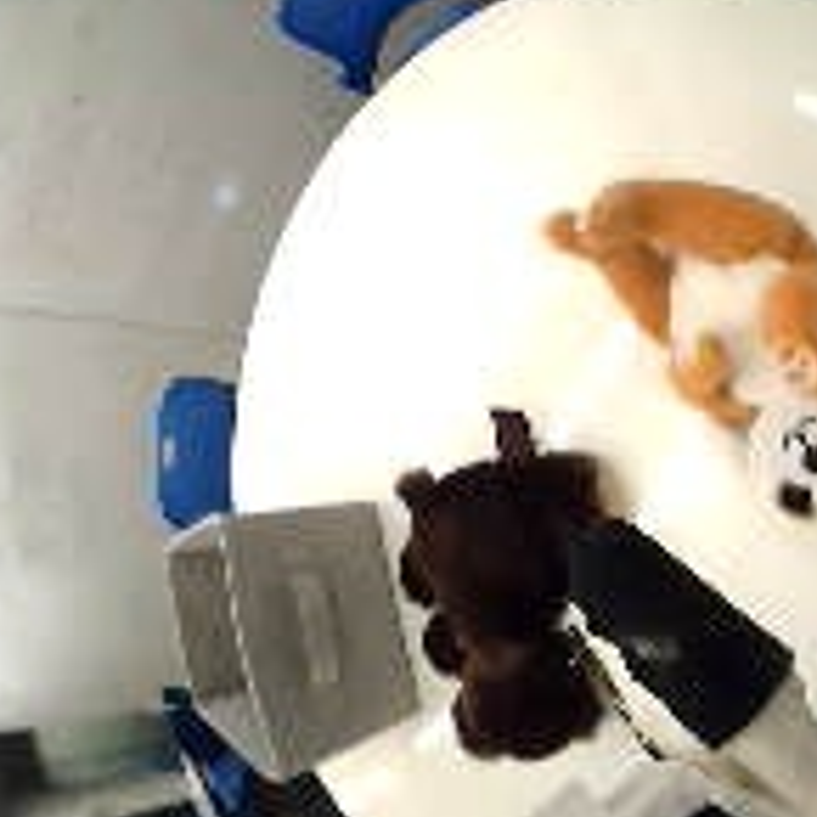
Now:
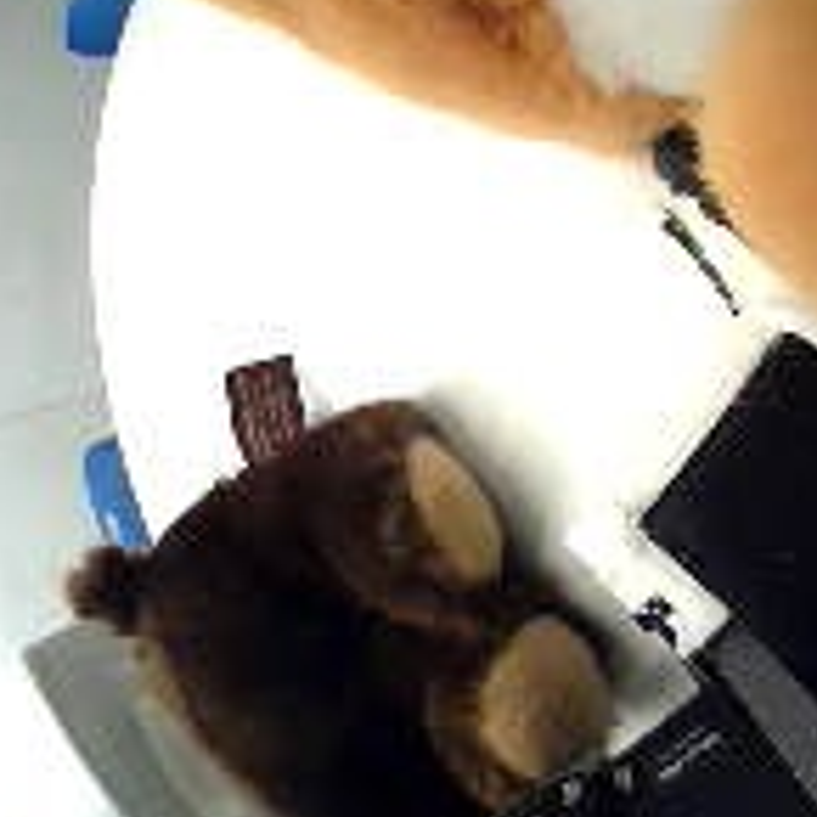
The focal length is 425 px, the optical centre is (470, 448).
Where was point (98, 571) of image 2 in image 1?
[423, 480]
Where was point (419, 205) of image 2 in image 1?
[625, 387]
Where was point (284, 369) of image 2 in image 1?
[523, 419]
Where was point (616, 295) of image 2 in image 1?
[683, 447]
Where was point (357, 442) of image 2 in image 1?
[579, 465]
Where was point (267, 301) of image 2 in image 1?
[518, 380]
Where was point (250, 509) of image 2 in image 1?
[512, 477]
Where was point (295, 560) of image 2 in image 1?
[531, 503]
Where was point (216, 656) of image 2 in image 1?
[483, 533]
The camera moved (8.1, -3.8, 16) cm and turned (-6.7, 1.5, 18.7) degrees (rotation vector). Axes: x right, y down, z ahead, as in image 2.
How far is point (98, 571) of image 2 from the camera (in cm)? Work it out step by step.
Match in image 1: (423, 480)
Lens distortion: too large to triangulate
Depth ≈ 10.0 cm
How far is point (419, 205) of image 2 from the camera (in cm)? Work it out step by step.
Match in image 1: (625, 387)
Lens distortion: too large to triangulate
Depth ≈ 9.2 cm
